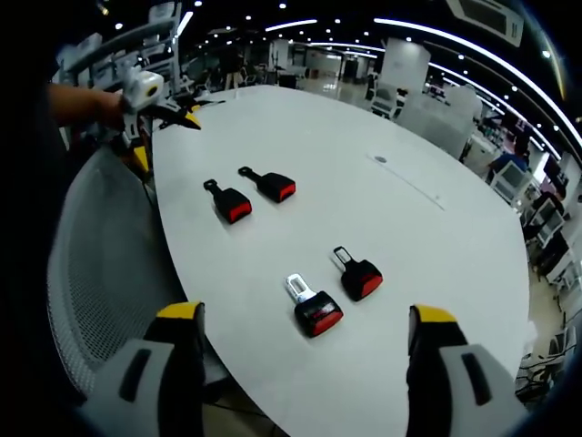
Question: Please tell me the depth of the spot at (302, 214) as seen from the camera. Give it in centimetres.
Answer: I'd say 35.6 cm.

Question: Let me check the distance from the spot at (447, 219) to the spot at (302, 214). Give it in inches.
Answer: roughly 14.9 in

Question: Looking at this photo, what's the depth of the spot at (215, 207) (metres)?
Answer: 0.355 m, roughly.

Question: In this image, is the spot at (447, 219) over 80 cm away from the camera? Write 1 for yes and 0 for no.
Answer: 0

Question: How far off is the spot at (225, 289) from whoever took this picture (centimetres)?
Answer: It's 24.8 cm away.

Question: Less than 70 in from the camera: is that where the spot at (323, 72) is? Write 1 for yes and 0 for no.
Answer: 0

